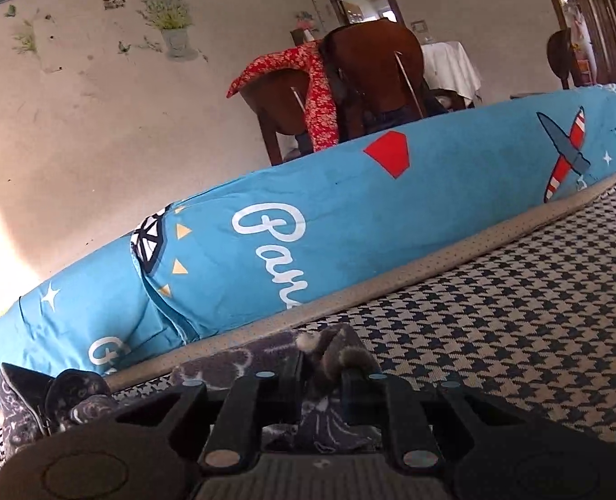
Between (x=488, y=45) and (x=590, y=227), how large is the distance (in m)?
3.465

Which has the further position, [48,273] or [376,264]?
[48,273]

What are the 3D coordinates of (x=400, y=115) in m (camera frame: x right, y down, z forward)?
(0.315, -0.471, 1.070)

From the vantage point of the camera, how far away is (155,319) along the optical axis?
1.318 ft

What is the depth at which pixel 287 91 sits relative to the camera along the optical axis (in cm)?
121.2

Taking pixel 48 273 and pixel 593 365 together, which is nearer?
pixel 593 365

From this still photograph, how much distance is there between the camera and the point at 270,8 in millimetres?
1727

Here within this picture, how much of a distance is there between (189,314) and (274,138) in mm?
1179

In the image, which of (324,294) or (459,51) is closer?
(324,294)

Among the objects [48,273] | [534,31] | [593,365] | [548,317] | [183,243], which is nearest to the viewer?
[593,365]

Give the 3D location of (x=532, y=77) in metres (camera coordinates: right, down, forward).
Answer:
(2.250, -1.850, 2.548)

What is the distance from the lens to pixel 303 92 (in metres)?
1.180

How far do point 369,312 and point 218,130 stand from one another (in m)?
1.243

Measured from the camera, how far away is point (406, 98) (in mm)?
1013

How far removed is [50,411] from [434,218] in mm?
499

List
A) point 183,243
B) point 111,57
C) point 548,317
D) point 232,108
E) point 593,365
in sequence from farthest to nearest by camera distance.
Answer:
1. point 232,108
2. point 111,57
3. point 183,243
4. point 548,317
5. point 593,365

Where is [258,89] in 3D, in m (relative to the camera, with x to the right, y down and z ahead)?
(-0.206, -0.660, 1.258)

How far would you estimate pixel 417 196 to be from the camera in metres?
0.401

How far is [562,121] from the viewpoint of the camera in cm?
39.6

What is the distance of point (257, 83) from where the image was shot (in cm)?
122.3

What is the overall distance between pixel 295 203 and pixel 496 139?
0.962ft

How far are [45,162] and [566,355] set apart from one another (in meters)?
1.249

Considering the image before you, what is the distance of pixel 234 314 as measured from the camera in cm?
40.8
